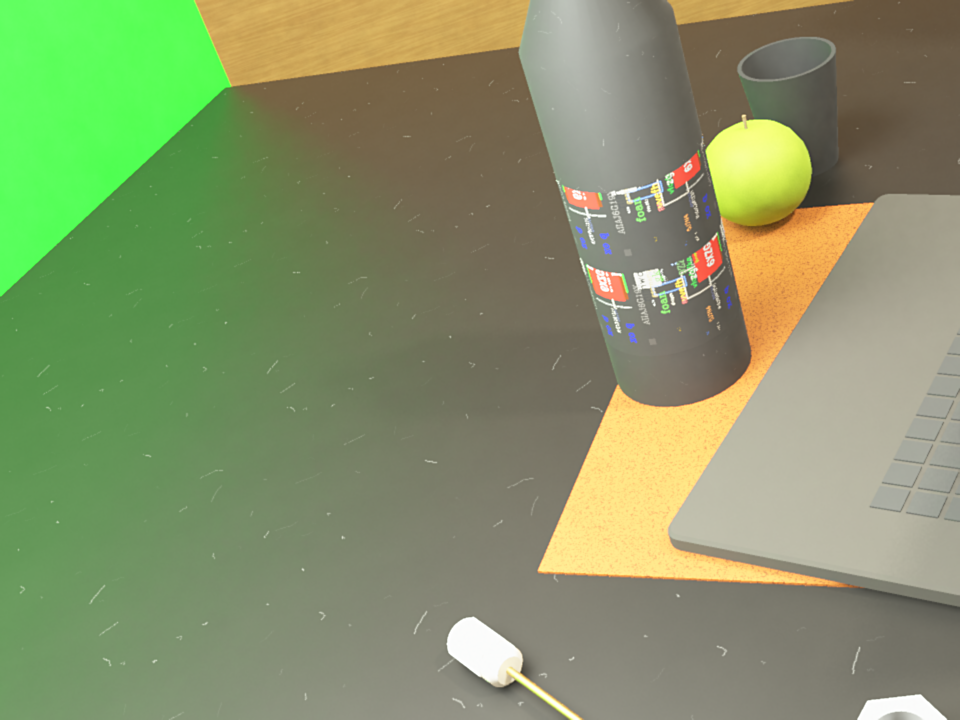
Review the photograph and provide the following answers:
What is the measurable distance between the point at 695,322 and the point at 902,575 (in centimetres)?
20.9

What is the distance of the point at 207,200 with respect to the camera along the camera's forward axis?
4.350ft

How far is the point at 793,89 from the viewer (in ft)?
3.151

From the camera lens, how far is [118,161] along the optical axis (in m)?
1.433

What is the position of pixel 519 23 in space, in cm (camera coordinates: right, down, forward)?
(10.2, -86.5, 342.4)

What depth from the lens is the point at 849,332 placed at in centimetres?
81.5

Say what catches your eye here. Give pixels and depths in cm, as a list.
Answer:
- cup [797,94]: 96.3 cm

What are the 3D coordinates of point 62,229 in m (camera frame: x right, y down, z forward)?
(-0.426, -0.133, 1.359)

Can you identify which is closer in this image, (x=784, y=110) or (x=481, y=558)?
(x=481, y=558)

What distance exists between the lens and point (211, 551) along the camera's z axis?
33.49 inches

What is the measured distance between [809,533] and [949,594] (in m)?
0.080

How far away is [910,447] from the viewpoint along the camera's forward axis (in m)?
0.715

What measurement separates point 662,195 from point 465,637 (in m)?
0.266

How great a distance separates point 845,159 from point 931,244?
0.556ft

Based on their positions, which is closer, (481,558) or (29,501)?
(481,558)

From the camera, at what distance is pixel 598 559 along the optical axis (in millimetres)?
736

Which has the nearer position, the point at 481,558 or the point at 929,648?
the point at 929,648

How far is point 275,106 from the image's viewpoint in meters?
1.489
